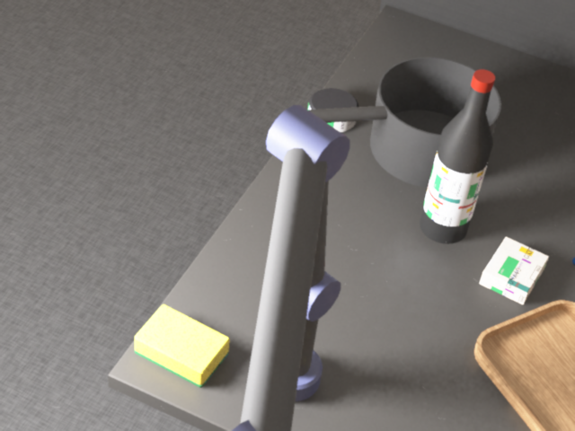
depth of the pot at (420, 106)
I need it in metres.
Answer: Roughly 1.96 metres
depth of the bottle at (459, 166)
I need it in metres.
Answer: Roughly 1.64 metres
depth of the sponge at (181, 346)
I need it in metres.
Answer: Roughly 1.53 metres
